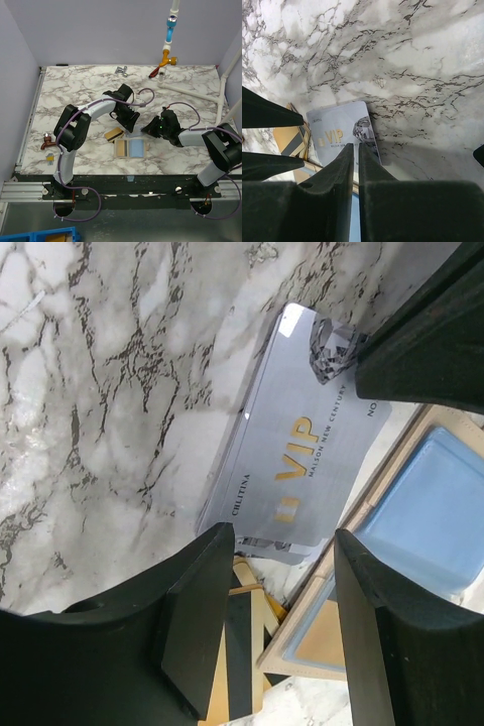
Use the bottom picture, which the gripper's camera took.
The along-axis distance from the fingertips to the silver VIP card near x=294, y=438 works out to 3.2 cm.
Counting only the direction the gripper points, the pale blue square near x=441, y=504 is ahead of the jaw tips by 3.7 cm.
Taken left-right from the claw, the pale blue square near x=441, y=504 is located 7.7 cm right.
The lateral move that lines the hand up with the silver VIP card near x=294, y=438 is 0.6 cm right.
